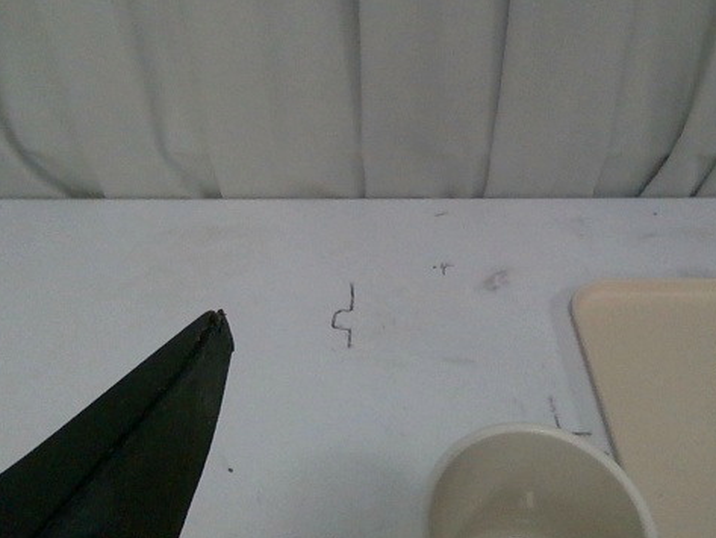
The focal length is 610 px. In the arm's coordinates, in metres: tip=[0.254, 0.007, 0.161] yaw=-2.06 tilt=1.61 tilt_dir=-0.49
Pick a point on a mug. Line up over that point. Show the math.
Mug: pixel (519, 482)
Going straight down, the gripper lands: below the image
Gap right in the image: about 0.050 m
Gap up in the image: about 0.114 m
Image right, in the arm's axes = (cos(yaw), sin(yaw)) = (cos(-2.06), sin(-2.06)) = (-0.470, -0.883)
Image up, in the arm's axes = (-sin(yaw), cos(yaw)) = (0.883, -0.470)
Move = gap right * image right + gap up * image up = 0.050 * (-0.470, -0.883) + 0.114 * (0.883, -0.470) = (0.077, -0.098) m
Goal = tip + move = (0.254, 0.007) + (0.077, -0.098) = (0.331, -0.091) m
Distance to move = sqrt(0.077^2 + (-0.098)^2) = 0.125 m
Lined up already (within 0.02 m)? 0.125 >= 0.02, so no
